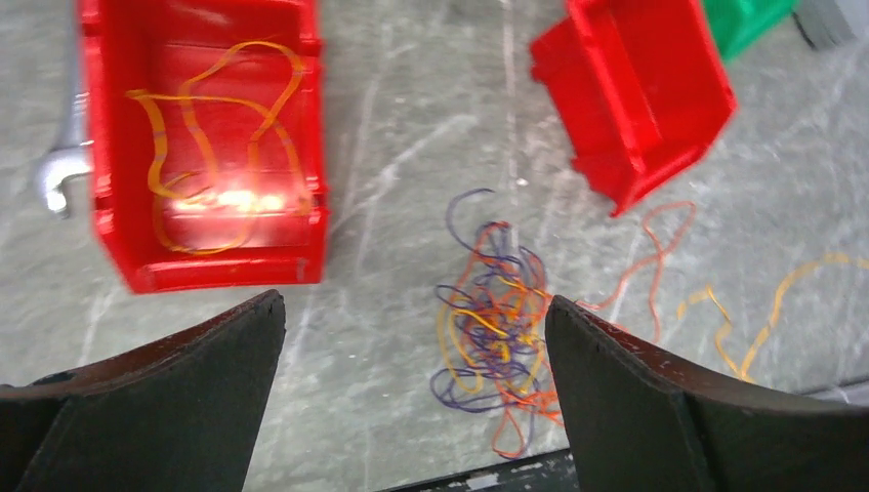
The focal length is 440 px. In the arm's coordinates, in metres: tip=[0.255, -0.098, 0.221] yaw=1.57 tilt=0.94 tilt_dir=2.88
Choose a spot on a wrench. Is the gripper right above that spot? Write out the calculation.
Wrench: at (56, 173)
Going straight down, the gripper lands at: (336, 270)
Offset right in the image: about -0.182 m
Offset up in the image: about 0.064 m
Image right, in the arm's axes = (cos(yaw), sin(yaw)) = (cos(1.57), sin(1.57)) = (0.001, 1.000)
Image up, in the arm's axes = (-sin(yaw), cos(yaw)) = (-1.000, 0.001)
Move = offset right * image right + offset up * image up = -0.182 * (0.001, 1.000) + 0.064 * (-1.000, 0.001) = (-0.064, -0.182) m
Target = tip + move = (0.255, -0.098) + (-0.064, -0.182) = (0.191, -0.280) m
Length of the move = sqrt((-0.064)^2 + (-0.182)^2) = 0.193 m
Lined up (within 0.02 m)? 0.193 >= 0.02, so no
